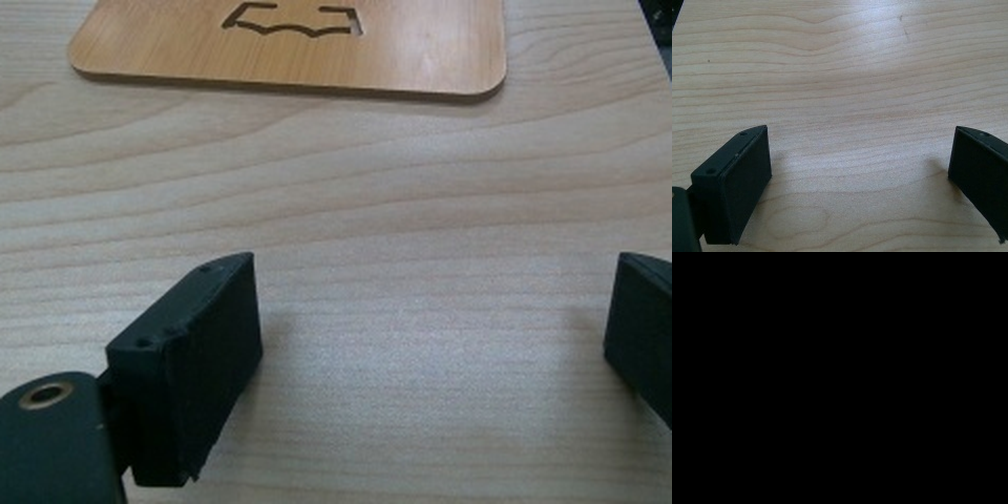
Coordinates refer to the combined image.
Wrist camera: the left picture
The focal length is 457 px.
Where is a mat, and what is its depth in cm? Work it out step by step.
Pixel: (299, 36)
Opposite edges: (70, 48), (504, 48)
Span in the image = 504 - 70 = 434 px
Actual span ~ 14.1 cm
Depth = focal length * actual span / span in the image = 457 * 14.1 / 434 = 14.8 cm
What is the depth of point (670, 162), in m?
0.129
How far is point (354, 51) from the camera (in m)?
0.145
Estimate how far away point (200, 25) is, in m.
0.151
